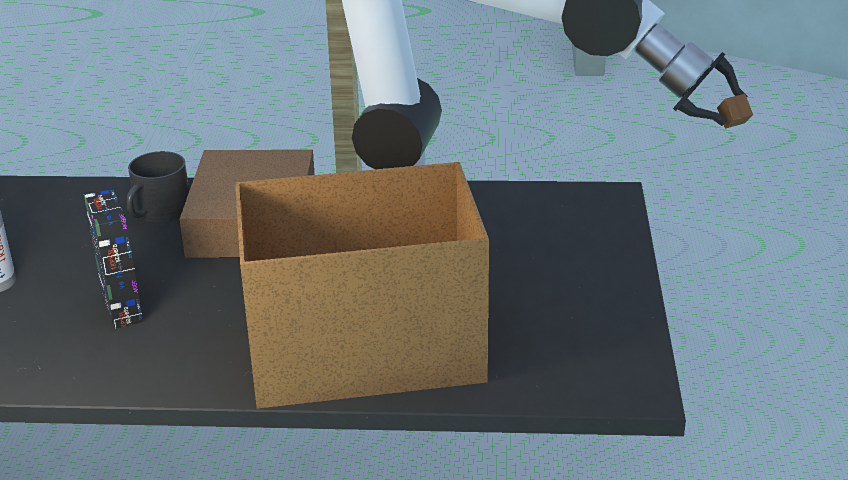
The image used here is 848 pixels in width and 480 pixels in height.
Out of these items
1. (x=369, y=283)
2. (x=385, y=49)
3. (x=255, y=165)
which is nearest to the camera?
(x=369, y=283)

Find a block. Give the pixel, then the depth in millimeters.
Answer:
(735, 110), 1726 millimeters

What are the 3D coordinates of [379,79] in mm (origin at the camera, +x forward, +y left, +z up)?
(1814, 64, 230)

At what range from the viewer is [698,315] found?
2962mm

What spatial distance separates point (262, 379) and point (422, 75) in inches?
103.19

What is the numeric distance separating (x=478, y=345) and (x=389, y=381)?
0.405 ft

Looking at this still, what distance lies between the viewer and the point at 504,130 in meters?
3.772

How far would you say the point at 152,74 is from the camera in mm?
4154

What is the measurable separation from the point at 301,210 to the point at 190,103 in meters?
2.368

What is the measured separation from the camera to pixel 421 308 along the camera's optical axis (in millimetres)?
1574

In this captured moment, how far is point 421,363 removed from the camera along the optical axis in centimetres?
162.0

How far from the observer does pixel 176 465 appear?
2.559 meters

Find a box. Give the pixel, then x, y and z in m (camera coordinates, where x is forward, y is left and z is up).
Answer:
[113, 257], at (1.711, 0.419, -0.024)

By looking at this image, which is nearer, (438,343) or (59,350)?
(438,343)

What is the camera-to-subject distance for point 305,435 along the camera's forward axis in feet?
8.626

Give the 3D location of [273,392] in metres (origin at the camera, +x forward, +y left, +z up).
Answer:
(1.607, 0.191, -0.193)

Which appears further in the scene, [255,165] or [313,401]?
[255,165]

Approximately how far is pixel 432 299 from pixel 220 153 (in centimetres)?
62.9

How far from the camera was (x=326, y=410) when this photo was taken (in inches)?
63.43
